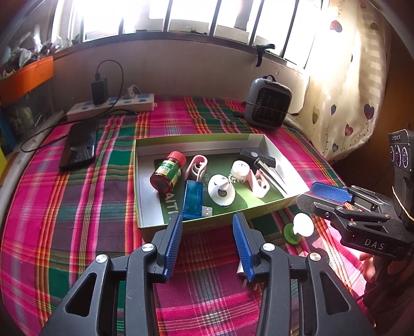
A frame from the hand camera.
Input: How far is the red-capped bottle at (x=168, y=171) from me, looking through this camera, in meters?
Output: The camera is 0.188m from the red-capped bottle at (x=168, y=171).
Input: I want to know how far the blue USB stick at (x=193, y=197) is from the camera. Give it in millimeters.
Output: Maybe 188mm.
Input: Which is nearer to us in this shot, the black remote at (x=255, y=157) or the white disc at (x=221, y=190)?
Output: Closer: the white disc
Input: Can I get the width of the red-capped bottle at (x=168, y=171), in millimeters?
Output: The red-capped bottle at (x=168, y=171): about 29mm.
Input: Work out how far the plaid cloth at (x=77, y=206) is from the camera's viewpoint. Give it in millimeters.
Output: I'd estimate 160mm.
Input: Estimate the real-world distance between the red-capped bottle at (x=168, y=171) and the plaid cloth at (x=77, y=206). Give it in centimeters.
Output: About 13.9cm apart.
